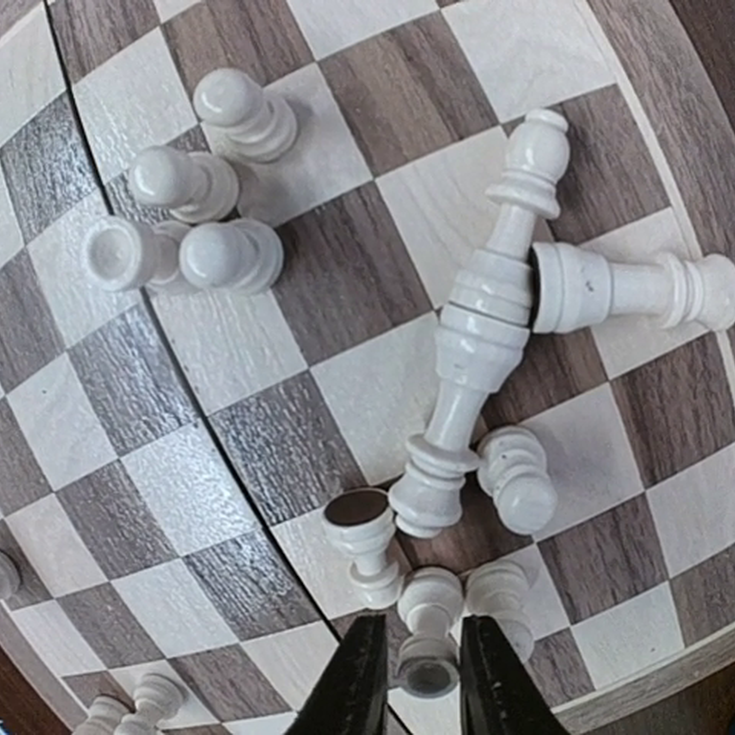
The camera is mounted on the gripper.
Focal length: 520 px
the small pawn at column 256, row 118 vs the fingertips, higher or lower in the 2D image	Higher.
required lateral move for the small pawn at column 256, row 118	Left.
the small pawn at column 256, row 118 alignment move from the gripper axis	Left 3.0 cm and up 9.4 cm.
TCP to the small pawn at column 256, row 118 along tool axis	3.2 cm.
